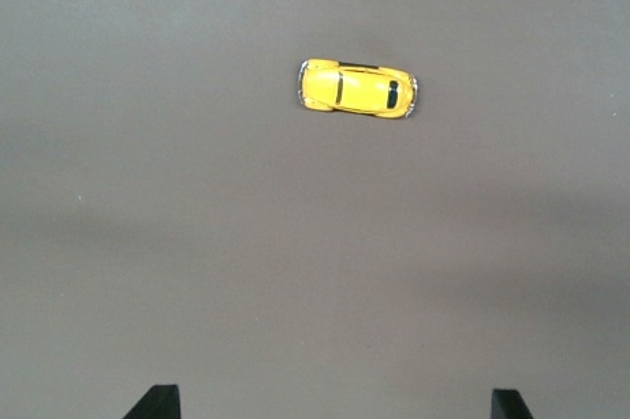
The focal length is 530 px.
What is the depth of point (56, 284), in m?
0.578
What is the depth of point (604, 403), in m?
0.603
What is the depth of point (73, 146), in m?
0.539
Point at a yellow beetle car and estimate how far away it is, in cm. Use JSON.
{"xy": [376, 90], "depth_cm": 48.7}
